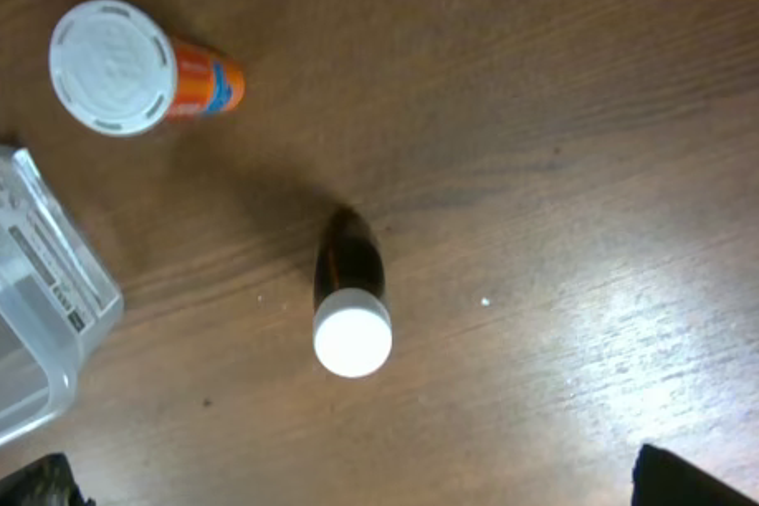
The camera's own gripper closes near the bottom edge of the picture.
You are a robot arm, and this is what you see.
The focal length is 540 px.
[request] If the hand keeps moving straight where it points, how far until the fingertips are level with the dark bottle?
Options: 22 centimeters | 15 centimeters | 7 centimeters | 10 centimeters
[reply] 10 centimeters
